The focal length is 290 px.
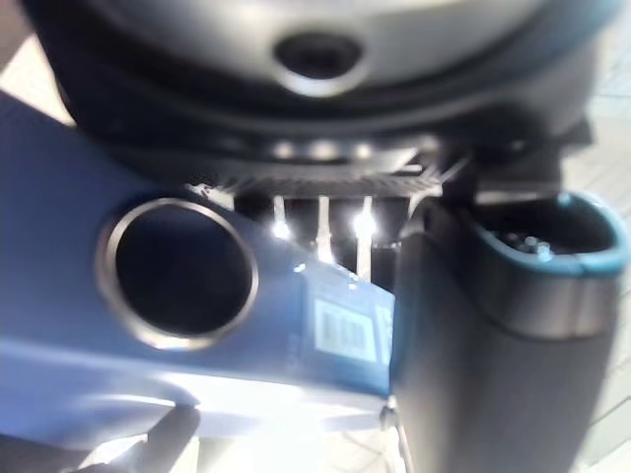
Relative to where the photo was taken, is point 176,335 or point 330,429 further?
point 330,429

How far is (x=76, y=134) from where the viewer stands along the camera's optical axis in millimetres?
54

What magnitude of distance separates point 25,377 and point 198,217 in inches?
1.69

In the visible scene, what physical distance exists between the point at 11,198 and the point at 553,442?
10.9cm

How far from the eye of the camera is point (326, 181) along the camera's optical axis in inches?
2.52

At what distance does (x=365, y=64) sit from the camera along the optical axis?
4.2cm

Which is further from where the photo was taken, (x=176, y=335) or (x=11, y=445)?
(x=11, y=445)

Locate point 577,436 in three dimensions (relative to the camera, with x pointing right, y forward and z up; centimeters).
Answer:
(5.2, 6.2, -3.8)

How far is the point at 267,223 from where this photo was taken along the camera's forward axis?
0.09m

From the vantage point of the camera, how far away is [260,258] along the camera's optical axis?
2.83 inches

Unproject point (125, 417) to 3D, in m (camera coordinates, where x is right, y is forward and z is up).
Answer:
(-0.051, 0.074, -0.040)

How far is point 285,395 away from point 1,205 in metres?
0.07

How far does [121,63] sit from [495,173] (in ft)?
0.20

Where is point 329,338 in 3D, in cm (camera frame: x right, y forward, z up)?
(0.0, 8.1, -2.3)

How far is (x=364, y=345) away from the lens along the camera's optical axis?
0.09 metres

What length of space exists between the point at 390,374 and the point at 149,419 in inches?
2.48

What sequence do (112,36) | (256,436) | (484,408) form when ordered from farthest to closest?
(256,436), (484,408), (112,36)

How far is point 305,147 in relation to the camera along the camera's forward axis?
0.05m

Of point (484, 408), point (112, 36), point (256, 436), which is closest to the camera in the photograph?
point (112, 36)

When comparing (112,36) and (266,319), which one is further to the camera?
(266,319)

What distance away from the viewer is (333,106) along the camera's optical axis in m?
0.05

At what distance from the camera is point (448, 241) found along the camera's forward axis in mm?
56

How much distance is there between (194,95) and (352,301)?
6.6cm
